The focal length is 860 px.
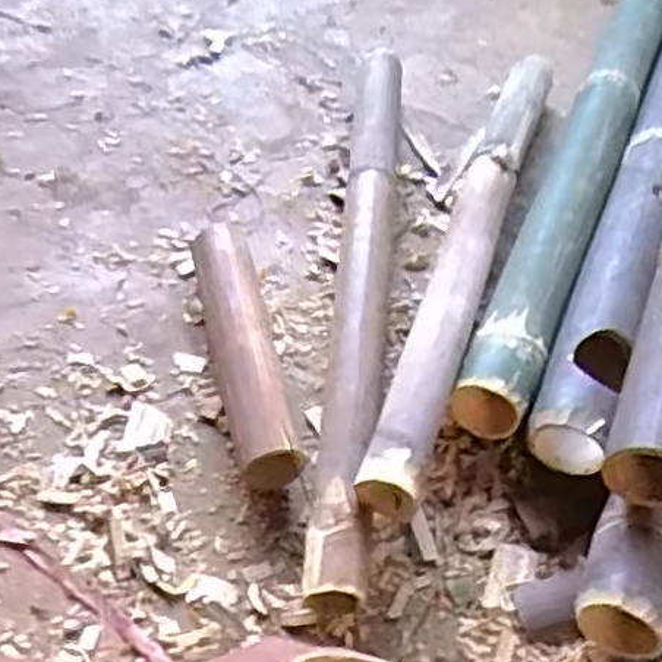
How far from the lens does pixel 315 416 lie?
699mm

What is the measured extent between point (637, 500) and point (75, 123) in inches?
25.54

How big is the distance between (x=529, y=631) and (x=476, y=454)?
14.9 centimetres

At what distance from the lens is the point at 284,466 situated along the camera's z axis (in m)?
0.631

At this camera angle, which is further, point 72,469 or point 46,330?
point 46,330

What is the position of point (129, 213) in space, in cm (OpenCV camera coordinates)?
(-19.5, -11.2, 83.3)

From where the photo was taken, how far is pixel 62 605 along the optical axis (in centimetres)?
58.0

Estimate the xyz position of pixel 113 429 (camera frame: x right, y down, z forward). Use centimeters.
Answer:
(-17.3, 7.9, 67.4)

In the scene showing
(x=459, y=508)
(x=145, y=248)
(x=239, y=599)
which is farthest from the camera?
(x=145, y=248)

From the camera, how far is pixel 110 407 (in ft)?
2.254

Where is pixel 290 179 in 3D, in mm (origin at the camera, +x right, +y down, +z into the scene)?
(-42, -153, 890)

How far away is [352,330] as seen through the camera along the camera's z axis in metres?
0.712

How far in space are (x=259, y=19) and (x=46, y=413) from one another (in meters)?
0.585

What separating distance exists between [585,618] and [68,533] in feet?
1.212

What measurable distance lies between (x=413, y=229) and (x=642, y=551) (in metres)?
0.403

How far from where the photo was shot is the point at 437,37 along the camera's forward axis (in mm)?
1092

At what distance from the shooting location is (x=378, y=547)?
640mm

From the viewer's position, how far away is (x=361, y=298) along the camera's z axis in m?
0.735

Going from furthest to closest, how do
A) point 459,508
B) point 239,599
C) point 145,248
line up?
point 145,248, point 459,508, point 239,599

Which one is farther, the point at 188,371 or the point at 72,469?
the point at 188,371

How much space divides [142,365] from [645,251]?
17.54 inches

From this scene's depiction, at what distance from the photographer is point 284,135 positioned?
0.934 metres

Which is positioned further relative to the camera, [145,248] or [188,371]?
[145,248]
